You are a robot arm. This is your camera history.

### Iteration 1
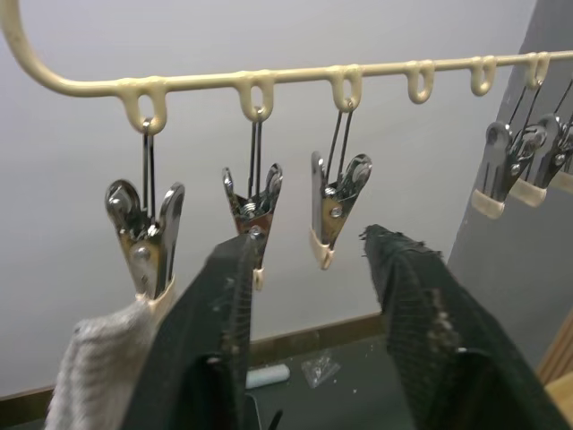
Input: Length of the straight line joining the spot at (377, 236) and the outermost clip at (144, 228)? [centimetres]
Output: 12.1
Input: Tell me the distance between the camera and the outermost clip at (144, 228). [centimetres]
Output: 17.2
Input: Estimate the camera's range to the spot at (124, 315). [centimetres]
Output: 11.8
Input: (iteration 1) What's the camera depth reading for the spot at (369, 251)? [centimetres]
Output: 9.6
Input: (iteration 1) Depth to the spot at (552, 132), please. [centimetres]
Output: 21.9

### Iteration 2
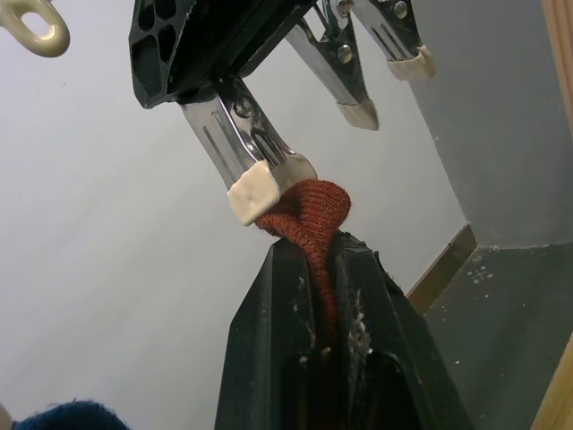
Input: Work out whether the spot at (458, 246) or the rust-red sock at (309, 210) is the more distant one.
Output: spot at (458, 246)
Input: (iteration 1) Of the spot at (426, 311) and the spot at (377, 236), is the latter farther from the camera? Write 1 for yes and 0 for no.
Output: 1
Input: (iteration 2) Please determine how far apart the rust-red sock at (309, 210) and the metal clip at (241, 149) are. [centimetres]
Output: 2.8

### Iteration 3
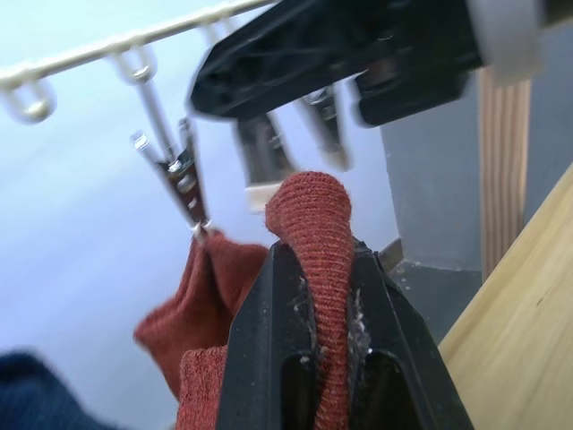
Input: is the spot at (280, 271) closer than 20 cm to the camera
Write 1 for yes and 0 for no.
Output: 1
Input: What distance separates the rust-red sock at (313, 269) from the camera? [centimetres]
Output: 6.9
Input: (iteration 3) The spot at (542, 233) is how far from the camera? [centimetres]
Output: 32.7
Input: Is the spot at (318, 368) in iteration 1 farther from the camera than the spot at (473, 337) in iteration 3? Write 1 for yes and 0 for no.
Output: 1

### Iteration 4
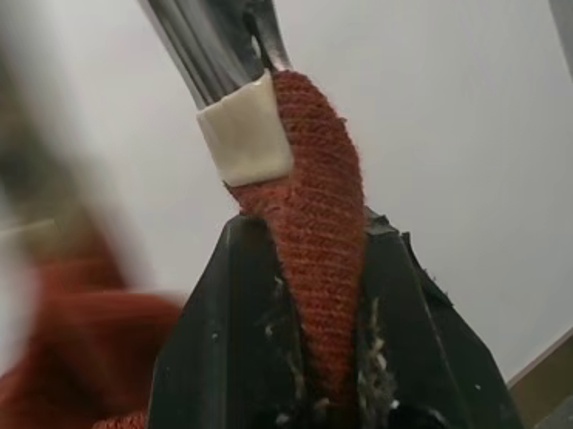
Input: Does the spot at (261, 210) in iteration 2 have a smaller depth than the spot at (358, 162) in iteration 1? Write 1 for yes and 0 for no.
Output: 1
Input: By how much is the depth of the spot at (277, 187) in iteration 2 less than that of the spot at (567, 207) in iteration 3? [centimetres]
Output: 23.3

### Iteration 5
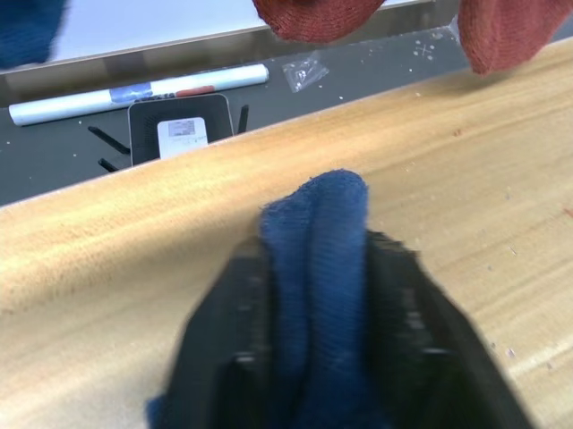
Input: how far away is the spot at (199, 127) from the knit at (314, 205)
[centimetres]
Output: 81.8
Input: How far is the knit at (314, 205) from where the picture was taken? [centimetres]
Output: 9.3
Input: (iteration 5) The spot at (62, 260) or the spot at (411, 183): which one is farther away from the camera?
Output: spot at (411, 183)
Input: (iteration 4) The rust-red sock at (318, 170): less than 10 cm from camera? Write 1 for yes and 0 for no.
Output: 1
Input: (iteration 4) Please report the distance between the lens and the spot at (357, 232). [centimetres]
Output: 7.5
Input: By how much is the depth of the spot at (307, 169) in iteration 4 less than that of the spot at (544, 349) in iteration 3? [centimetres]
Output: 18.8
